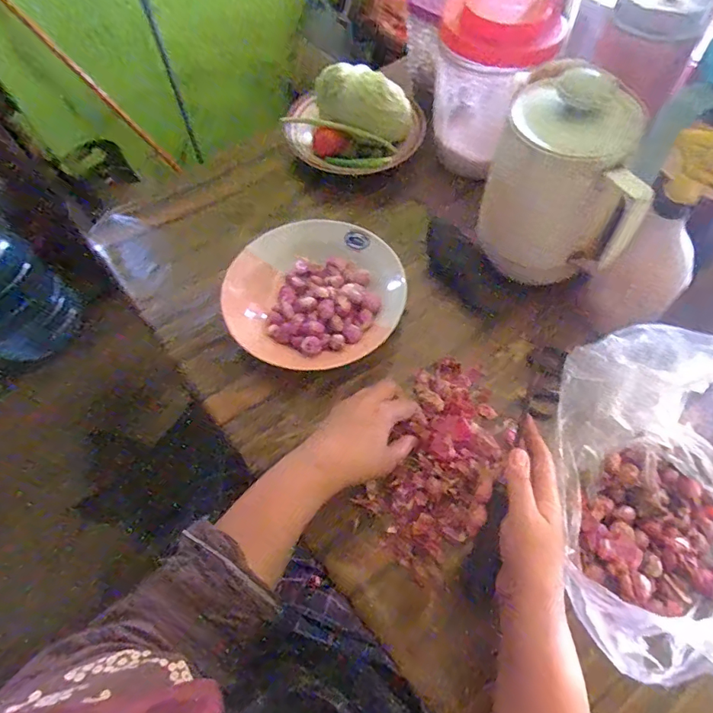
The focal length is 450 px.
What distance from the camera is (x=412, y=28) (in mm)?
632

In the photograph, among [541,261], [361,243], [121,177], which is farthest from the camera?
[121,177]

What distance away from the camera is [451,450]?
438 millimetres

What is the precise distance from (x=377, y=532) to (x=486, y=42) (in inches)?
21.76

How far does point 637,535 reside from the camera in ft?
1.277

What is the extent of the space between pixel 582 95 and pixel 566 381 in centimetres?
25.0

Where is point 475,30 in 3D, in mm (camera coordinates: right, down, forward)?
(138, -375, 510)

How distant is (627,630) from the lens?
0.917 feet

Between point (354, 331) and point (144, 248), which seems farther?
point (144, 248)

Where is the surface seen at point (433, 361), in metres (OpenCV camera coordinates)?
(0.087, 0.005, 0.504)

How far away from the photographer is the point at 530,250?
477 mm

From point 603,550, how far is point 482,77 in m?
0.512

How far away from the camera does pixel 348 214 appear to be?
0.653 m

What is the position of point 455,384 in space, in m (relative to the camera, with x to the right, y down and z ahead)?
(0.107, 0.030, 0.482)

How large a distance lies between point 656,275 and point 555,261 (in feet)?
0.307

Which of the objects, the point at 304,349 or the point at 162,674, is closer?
the point at 162,674

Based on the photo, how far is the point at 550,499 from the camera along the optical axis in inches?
13.79

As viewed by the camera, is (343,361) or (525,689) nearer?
(525,689)

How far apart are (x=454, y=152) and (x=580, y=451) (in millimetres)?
435

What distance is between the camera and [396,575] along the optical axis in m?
0.410

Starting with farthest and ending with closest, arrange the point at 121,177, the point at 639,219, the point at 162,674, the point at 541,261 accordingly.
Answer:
the point at 121,177, the point at 541,261, the point at 639,219, the point at 162,674

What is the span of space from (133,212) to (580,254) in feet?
1.897

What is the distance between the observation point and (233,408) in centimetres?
48.3
